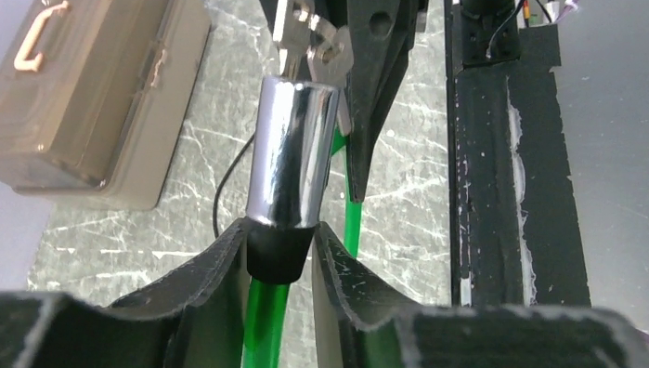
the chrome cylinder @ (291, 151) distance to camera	0.107 m
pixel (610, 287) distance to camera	0.400 m
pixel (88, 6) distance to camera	0.558 m
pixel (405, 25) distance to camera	0.160 m
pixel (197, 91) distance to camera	0.710 m
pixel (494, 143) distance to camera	0.494 m
